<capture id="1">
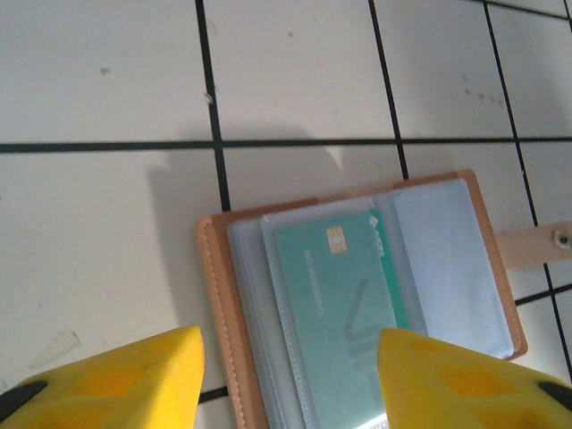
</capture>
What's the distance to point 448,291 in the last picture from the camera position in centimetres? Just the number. 18.0
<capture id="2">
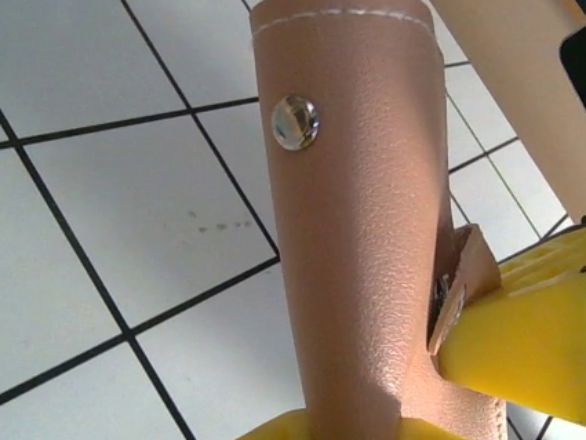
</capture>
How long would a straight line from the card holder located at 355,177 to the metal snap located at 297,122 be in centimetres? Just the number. 1.0
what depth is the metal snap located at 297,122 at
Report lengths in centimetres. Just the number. 6.8
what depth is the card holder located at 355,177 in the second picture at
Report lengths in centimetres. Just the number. 6.8
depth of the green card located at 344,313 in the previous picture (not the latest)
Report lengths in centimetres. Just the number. 15.2
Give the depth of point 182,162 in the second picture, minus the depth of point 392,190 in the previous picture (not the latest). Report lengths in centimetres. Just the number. 12.4
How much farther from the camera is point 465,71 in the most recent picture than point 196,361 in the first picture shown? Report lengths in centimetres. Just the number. 49.4
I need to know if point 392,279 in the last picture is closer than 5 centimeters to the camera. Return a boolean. False
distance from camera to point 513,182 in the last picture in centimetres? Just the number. 52.8
